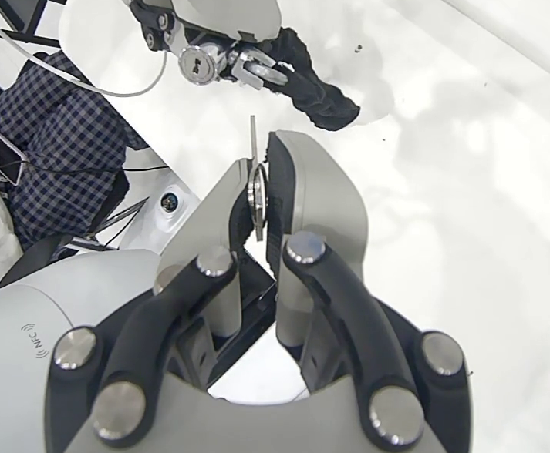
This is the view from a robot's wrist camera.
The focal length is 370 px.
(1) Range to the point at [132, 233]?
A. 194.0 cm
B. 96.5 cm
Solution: B.
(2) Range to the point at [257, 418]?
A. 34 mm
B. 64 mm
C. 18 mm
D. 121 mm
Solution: B.
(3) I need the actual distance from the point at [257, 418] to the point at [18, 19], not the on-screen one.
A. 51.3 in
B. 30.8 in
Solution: A.
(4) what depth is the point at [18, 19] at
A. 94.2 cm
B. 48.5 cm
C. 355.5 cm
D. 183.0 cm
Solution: A.
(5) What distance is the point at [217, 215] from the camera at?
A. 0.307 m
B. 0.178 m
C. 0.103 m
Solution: C.
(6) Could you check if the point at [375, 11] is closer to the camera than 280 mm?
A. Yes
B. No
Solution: B.
